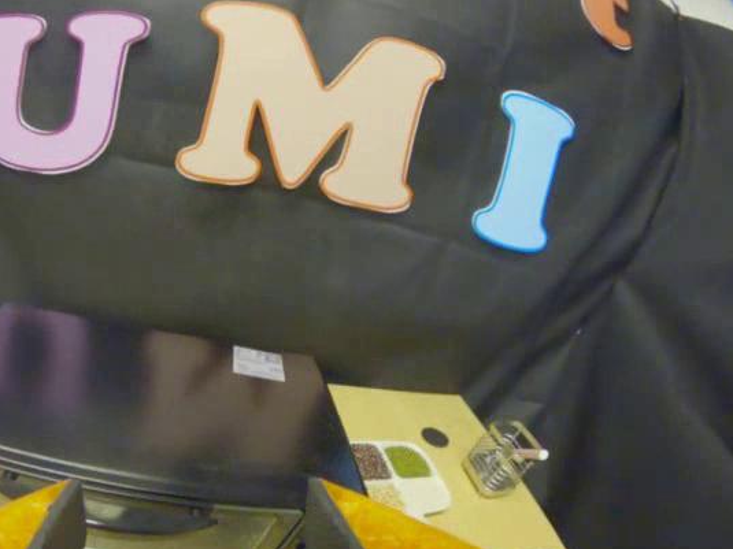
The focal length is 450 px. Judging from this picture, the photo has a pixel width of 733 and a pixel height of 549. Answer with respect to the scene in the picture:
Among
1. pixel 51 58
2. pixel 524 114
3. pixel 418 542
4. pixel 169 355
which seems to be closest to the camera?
pixel 418 542

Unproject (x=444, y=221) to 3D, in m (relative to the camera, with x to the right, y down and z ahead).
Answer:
(0.129, -0.096, 0.709)

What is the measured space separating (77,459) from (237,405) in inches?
5.35

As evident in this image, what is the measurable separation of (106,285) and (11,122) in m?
0.33

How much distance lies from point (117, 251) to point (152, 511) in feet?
1.62

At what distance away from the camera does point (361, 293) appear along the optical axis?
71.3 centimetres

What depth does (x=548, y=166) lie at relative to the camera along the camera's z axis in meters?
0.73

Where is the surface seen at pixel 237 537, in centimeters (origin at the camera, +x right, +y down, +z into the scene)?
(-7.0, 19.9, 24.0)

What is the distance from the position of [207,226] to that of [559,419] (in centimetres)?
92.3

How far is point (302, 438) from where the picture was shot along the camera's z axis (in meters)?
0.31

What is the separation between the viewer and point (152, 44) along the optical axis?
19.23 inches

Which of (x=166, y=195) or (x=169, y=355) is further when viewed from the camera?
(x=166, y=195)

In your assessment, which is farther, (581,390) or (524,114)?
(581,390)

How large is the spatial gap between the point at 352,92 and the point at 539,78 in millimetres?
355

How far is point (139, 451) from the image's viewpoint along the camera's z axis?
22.7 centimetres

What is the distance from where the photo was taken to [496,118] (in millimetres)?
673

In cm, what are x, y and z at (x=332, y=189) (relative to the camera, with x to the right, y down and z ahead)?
(-4.4, -13.9, 63.7)

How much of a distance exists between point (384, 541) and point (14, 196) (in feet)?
2.29

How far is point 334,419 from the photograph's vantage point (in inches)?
13.77

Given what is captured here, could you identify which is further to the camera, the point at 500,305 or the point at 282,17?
the point at 500,305

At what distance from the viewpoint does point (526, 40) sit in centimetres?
63.9

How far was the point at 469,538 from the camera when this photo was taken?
470 mm

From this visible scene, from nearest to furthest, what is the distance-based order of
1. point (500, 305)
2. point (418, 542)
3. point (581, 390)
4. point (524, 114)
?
point (418, 542), point (524, 114), point (500, 305), point (581, 390)
